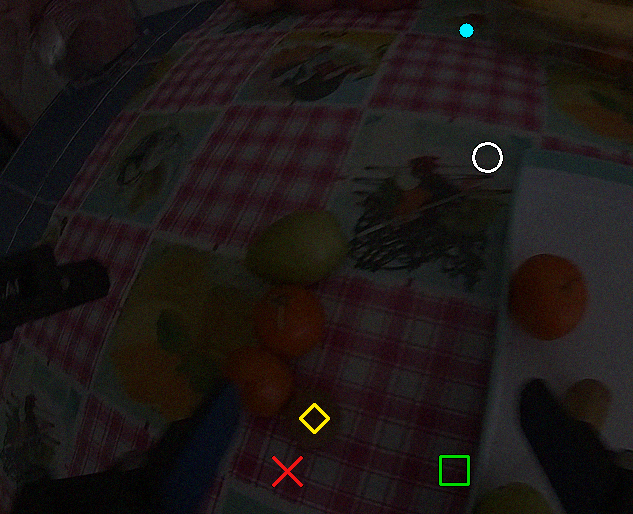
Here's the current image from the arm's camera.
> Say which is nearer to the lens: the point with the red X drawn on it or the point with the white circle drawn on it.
point with the red X drawn on it
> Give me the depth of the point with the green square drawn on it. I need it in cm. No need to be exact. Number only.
14
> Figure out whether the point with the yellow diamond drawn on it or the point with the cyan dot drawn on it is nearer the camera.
point with the yellow diamond drawn on it
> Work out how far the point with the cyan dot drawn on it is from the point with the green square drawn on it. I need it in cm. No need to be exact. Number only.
35
